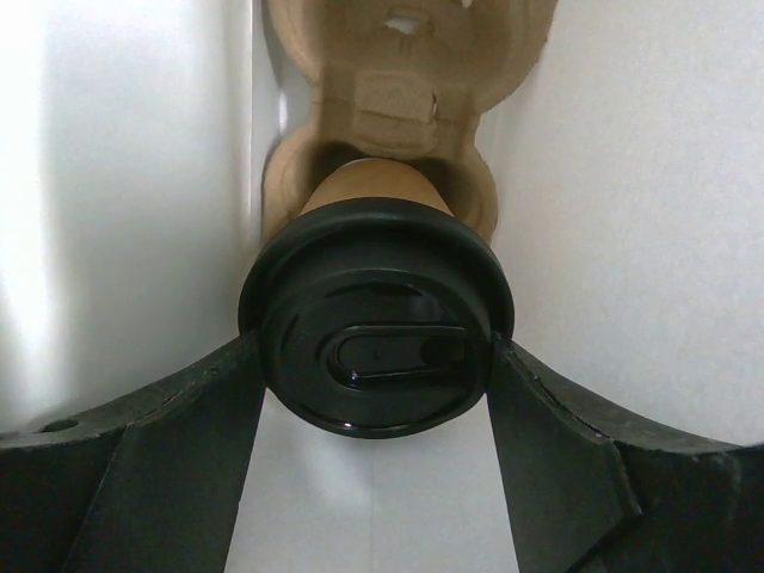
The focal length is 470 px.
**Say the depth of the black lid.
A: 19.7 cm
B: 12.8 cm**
B

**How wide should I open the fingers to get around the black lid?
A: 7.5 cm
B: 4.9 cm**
A

